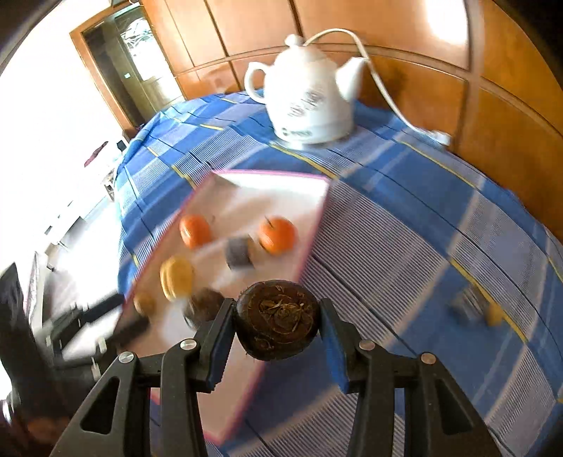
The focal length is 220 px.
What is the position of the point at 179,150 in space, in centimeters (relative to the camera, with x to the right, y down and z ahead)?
(-25.6, -25.0, 48.8)

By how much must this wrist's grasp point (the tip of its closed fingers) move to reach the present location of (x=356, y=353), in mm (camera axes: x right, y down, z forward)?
(29, 4, -59)

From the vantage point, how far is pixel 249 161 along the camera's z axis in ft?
1.154

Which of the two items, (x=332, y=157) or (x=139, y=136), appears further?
(x=139, y=136)

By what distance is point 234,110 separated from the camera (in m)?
0.546

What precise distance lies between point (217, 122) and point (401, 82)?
47.8 centimetres

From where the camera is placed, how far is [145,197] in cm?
38.0

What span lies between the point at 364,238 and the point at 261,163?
211 mm

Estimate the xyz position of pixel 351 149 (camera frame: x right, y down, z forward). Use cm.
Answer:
(12.2, -15.7, 31.5)

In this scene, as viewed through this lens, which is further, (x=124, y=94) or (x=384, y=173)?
(x=124, y=94)

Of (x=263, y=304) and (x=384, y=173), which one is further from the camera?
(x=384, y=173)

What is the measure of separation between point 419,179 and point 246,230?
253 mm

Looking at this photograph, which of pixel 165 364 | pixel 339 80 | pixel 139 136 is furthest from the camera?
pixel 139 136

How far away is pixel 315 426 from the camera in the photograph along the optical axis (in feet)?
0.446

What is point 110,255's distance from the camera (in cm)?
126.0

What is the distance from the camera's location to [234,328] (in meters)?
0.107

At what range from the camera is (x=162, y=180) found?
0.391 meters

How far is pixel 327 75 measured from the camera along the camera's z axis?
23.8 centimetres

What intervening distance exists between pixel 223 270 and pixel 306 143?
0.827 feet

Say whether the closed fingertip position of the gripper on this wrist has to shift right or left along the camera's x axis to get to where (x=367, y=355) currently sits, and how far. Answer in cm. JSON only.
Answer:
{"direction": "right", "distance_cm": 3.2}

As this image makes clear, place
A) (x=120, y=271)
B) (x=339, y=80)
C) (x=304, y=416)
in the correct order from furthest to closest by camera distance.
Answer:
(x=120, y=271), (x=339, y=80), (x=304, y=416)

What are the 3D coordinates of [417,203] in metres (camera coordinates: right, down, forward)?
(0.179, -0.054, 0.231)

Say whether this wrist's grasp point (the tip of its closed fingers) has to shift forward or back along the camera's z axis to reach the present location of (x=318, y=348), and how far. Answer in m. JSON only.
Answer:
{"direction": "forward", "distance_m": 0.048}

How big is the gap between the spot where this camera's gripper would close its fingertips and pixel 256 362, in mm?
89

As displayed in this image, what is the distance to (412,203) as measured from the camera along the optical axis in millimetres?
233

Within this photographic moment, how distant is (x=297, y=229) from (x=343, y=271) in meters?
0.072

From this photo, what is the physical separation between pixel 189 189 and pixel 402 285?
35.1cm
